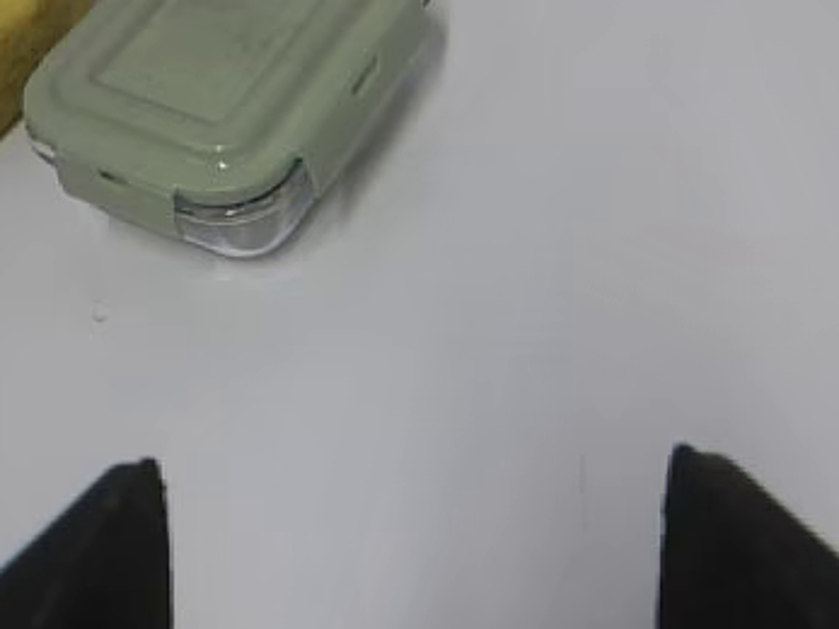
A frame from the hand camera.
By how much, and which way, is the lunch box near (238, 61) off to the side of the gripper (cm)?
5.2 cm to the left.

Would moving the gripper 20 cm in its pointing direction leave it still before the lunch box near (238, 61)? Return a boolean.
True

